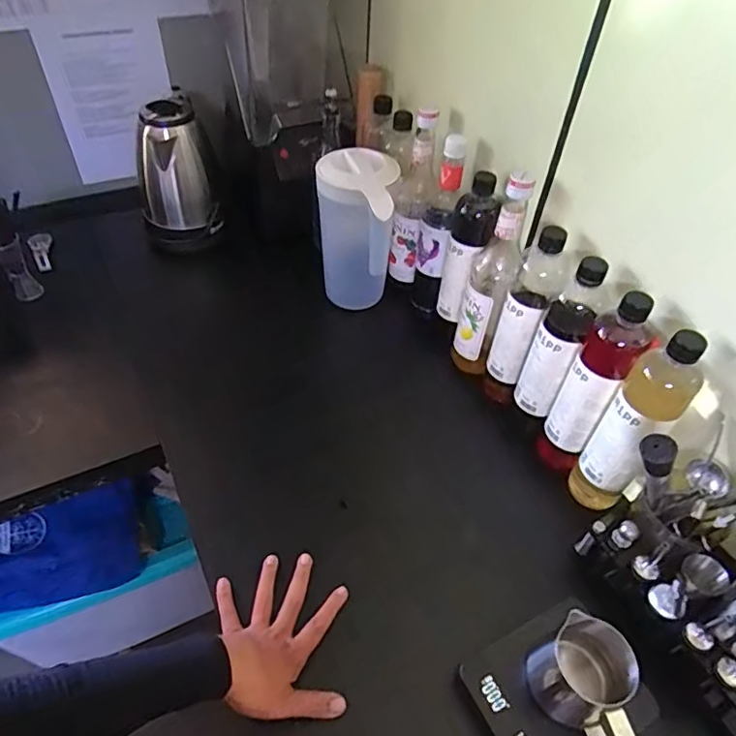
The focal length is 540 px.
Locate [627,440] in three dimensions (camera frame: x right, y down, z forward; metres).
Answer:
(0.285, 0.079, 0.599)

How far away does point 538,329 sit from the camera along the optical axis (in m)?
0.678

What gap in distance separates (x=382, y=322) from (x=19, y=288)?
2.036ft

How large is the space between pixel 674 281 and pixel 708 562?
355 mm

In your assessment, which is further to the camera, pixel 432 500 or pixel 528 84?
pixel 528 84

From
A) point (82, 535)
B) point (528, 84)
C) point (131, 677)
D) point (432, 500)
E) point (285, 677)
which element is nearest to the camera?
point (131, 677)

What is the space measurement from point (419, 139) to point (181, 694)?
747 millimetres

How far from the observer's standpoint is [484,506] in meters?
0.735

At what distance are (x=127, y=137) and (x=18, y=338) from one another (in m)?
0.482

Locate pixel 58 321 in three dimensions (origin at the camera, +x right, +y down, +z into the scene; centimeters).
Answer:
(-53.9, -8.2, 94.7)

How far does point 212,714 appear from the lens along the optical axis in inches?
52.36

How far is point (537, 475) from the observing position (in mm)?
749

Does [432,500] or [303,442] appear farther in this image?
[303,442]

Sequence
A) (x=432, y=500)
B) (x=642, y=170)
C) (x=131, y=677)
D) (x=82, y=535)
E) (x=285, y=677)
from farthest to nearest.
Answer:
(x=82, y=535), (x=432, y=500), (x=642, y=170), (x=285, y=677), (x=131, y=677)

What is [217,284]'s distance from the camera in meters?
1.022

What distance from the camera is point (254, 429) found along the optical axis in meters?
1.002

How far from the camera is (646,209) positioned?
2.191 ft

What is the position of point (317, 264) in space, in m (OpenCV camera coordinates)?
(-0.096, -0.195, 1.028)

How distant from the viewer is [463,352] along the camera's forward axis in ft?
2.756

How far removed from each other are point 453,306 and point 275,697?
573 millimetres

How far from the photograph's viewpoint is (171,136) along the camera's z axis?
3.040 feet

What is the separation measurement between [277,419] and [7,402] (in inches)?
16.48

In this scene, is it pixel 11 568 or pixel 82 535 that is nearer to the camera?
pixel 11 568
